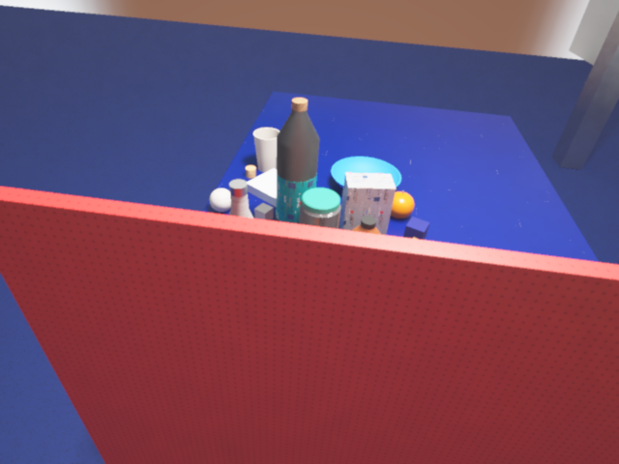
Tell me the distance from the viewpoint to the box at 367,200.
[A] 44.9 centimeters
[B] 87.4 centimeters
[B]
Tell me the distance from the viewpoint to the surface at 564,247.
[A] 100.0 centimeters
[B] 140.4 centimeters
[A]
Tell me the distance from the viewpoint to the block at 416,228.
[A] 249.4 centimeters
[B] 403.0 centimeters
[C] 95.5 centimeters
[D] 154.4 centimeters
[C]
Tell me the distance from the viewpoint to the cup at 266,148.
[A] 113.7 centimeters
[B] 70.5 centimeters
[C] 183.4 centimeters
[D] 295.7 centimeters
[A]
